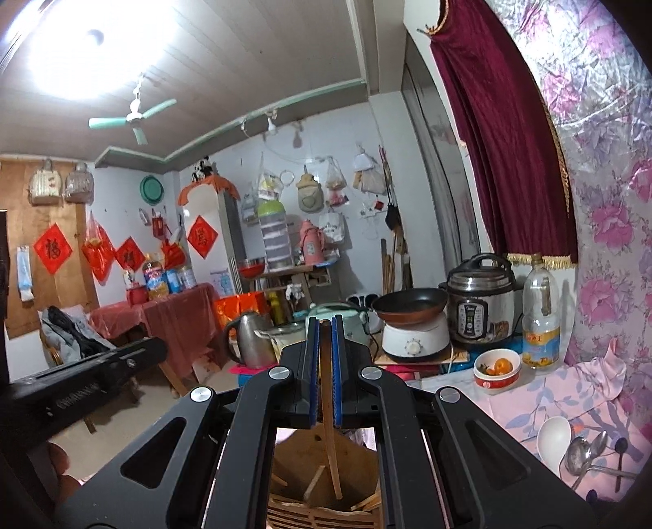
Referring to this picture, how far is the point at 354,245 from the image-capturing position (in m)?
2.33

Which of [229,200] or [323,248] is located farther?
[229,200]

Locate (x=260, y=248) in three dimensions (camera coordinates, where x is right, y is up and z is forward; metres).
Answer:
(-0.681, 0.121, 2.536)

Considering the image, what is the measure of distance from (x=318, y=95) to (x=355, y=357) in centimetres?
233.5

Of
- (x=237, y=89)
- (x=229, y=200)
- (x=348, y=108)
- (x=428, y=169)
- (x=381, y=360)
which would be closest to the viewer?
(x=381, y=360)

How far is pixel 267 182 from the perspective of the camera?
2.43 metres

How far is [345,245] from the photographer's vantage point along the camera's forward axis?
235.3cm

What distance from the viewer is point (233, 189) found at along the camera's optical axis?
2.46 meters

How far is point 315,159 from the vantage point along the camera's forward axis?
2.31 metres

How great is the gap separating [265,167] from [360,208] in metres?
1.08

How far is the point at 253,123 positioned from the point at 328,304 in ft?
6.73

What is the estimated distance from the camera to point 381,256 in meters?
2.30

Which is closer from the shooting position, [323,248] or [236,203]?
[323,248]

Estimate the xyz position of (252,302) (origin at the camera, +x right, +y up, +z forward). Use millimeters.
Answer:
(-577, -337, 1879)

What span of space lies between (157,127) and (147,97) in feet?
1.67

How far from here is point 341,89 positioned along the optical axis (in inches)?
72.05

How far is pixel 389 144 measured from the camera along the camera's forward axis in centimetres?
197.9
